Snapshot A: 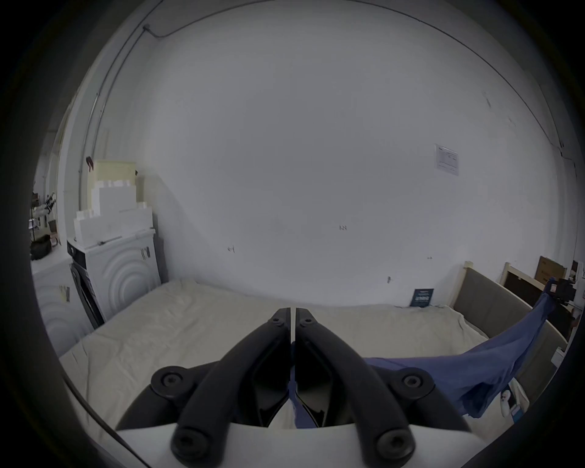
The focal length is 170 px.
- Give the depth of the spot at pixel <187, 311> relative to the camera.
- Depth: 28.6 in.
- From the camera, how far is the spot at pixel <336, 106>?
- Maybe 30.6 in.
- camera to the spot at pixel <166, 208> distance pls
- 41.2 in from the camera.
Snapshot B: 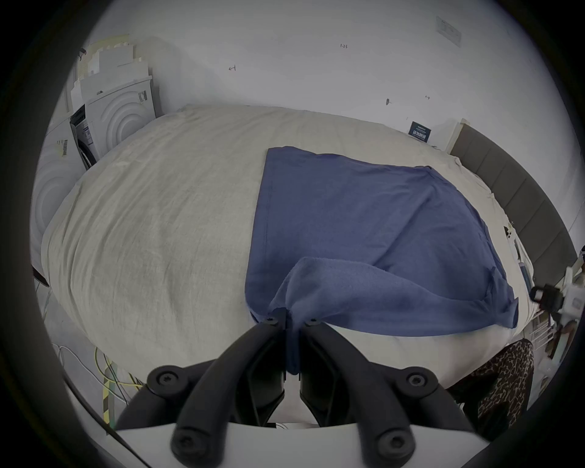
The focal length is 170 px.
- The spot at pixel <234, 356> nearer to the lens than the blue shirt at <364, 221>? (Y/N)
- Y
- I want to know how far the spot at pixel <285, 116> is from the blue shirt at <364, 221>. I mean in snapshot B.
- Looks like 25.0 in.
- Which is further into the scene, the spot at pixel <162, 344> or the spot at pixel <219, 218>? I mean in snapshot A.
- the spot at pixel <219, 218>
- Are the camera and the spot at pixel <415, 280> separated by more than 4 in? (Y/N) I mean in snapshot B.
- Y
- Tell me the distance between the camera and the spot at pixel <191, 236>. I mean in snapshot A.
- That's 41.6 in.
